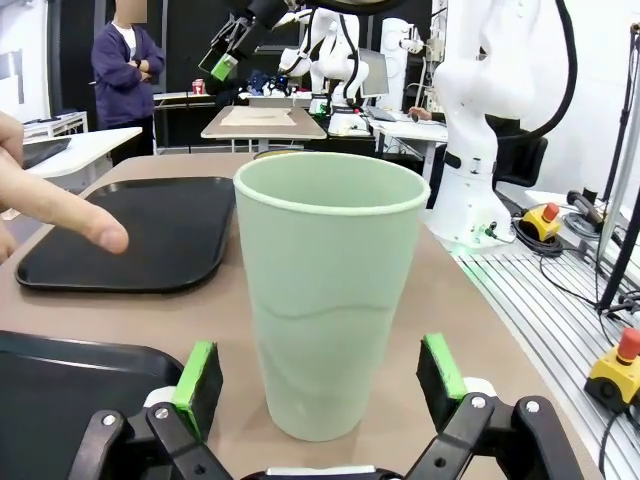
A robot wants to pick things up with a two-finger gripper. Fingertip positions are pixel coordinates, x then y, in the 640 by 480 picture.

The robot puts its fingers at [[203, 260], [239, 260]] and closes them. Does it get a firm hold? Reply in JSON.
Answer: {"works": true}

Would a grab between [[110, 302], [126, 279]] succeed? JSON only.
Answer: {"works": true}

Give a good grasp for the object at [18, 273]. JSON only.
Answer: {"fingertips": [[98, 300], [112, 280]]}

